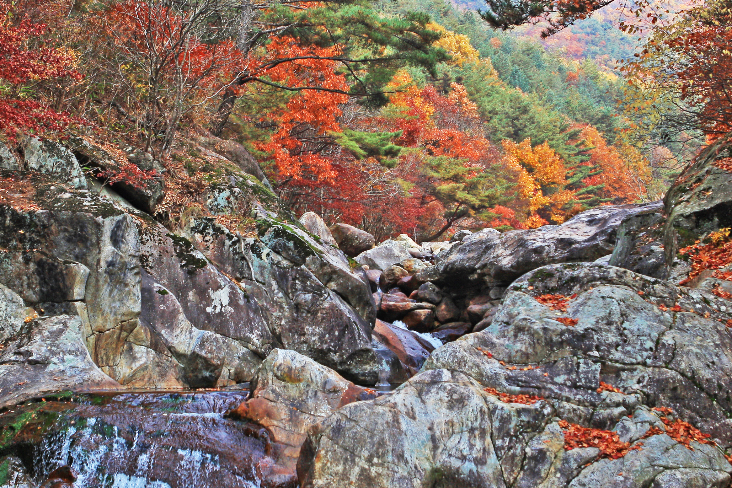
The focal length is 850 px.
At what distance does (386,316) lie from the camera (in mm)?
22493

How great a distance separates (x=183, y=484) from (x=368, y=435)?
84.8 inches

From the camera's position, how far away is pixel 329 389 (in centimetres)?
1139

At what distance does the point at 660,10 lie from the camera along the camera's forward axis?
16130 mm

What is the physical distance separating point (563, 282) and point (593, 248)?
1033cm

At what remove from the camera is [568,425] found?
9.44 m

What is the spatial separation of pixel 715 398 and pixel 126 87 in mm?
12948

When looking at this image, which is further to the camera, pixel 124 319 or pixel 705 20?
pixel 705 20

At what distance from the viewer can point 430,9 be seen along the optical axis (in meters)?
66.7

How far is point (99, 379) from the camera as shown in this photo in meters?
11.3

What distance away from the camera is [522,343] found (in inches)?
405

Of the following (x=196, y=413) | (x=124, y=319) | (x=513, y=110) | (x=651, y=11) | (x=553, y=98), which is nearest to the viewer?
(x=196, y=413)

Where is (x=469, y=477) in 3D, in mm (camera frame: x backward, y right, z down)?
(-9020, 1061, 2431)

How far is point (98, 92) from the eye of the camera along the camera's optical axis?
18.0 m

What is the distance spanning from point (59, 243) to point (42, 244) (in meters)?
0.26

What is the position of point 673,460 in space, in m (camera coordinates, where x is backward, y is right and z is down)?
(-9.01, 3.11, 2.20)

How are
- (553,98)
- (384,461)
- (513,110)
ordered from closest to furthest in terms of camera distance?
(384,461) → (513,110) → (553,98)

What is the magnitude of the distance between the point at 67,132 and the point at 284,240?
473 centimetres

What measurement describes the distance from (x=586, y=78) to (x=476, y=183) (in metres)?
38.3

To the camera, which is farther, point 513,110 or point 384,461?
point 513,110

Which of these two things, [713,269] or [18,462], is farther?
[713,269]

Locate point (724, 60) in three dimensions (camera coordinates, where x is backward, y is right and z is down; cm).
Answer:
(-1695, 681, -353)

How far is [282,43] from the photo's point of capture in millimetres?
24196
